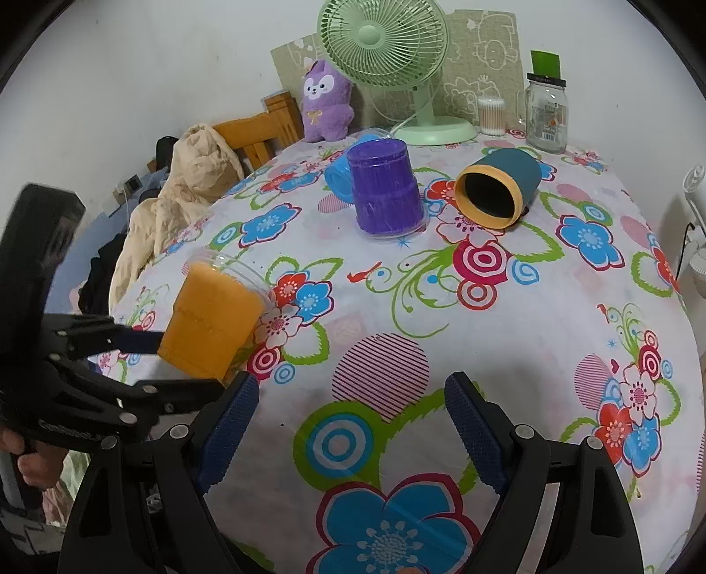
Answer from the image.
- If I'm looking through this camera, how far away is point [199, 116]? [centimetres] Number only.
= 74.1
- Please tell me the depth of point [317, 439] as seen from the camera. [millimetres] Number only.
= 138
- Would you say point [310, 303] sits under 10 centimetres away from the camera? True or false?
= False.
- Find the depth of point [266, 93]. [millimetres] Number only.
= 617
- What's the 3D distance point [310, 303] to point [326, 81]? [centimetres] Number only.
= 54.0
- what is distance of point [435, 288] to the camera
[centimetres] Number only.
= 19.6
